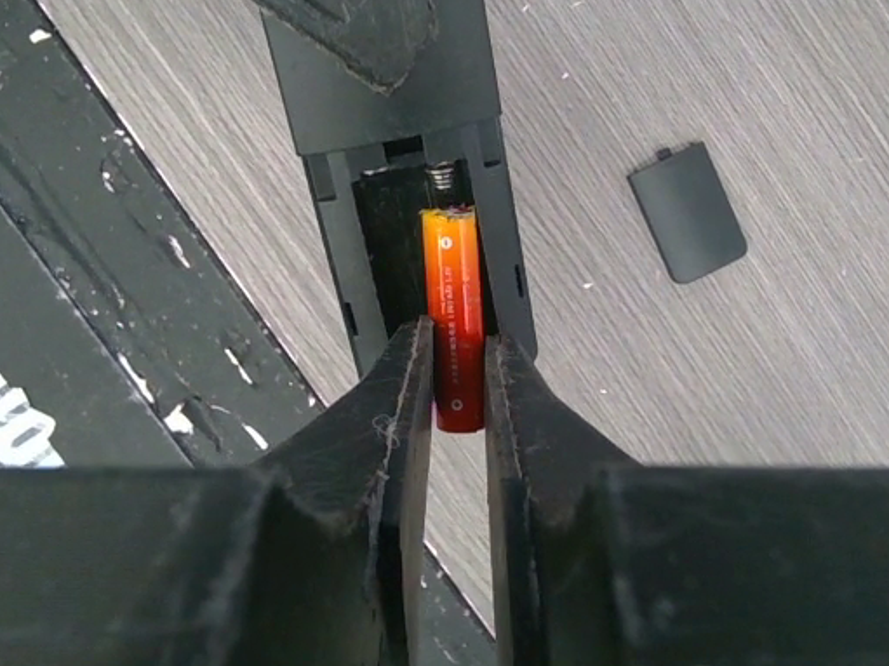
depth of the battery = 0.135 metres
the small black cover at (682, 197) width, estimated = 0.038 metres
viewer distance to the small black cover at (682, 197) = 0.339 metres
the small black cover at (682, 197) len = 0.060 metres
